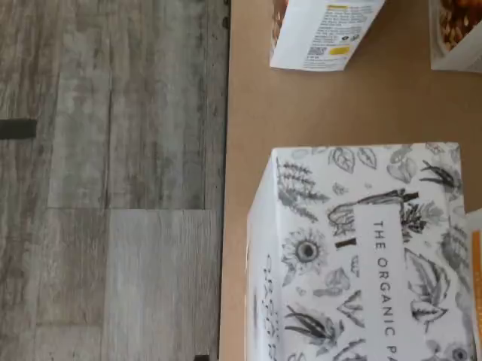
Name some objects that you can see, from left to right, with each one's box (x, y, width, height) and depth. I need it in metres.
1. white floral box: [246, 143, 233, 218]; 0.143 m
2. white snack pouch: [270, 0, 115, 71]; 0.301 m
3. white snack pouch: [429, 0, 53, 72]; 0.323 m

